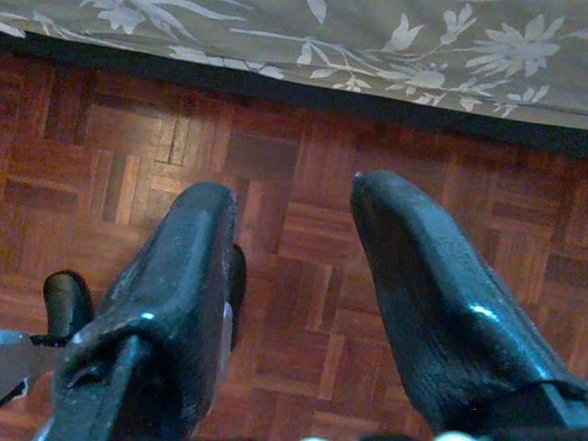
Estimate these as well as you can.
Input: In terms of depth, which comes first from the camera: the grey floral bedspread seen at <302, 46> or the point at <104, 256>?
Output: the grey floral bedspread seen at <302, 46>
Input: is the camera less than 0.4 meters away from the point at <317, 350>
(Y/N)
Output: N
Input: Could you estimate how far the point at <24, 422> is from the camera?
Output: ~689 millimeters
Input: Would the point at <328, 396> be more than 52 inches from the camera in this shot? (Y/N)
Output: N
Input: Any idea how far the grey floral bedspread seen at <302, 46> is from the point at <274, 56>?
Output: ~42 millimeters
